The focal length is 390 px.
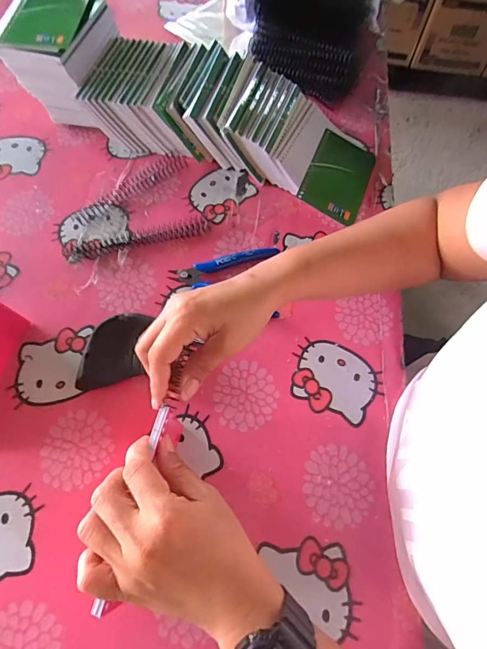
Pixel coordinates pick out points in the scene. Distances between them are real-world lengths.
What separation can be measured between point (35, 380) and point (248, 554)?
25.7cm

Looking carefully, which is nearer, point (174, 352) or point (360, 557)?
point (174, 352)

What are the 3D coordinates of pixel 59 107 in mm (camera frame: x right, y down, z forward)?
(-234, -277, 487)

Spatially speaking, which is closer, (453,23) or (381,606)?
(381,606)

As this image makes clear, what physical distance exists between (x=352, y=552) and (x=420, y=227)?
289mm

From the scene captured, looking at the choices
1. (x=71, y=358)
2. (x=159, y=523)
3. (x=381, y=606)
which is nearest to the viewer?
(x=159, y=523)

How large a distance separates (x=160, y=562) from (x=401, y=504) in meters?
0.177

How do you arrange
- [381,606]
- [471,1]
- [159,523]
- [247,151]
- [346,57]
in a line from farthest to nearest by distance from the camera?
1. [471,1]
2. [346,57]
3. [247,151]
4. [381,606]
5. [159,523]

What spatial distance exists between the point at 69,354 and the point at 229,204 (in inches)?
9.90

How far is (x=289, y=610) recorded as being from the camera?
9.43 inches

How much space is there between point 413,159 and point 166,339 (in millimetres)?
1811

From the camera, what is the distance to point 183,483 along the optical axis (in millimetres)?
268

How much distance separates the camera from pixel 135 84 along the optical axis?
463mm

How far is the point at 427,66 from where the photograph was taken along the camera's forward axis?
5.542 ft

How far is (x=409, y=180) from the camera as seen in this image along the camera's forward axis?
1.731 m

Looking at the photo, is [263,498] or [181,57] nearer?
[263,498]

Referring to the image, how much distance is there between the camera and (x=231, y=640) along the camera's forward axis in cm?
23.2

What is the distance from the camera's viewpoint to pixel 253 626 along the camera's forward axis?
23.0cm

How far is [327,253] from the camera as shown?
0.326 m

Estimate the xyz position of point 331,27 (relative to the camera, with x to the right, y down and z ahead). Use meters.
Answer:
(0.138, -0.464, 0.591)

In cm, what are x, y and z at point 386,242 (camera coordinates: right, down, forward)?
(12.8, -7.4, 34.6)

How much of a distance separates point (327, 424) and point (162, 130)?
15.44 inches

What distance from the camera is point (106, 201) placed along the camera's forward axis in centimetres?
45.9
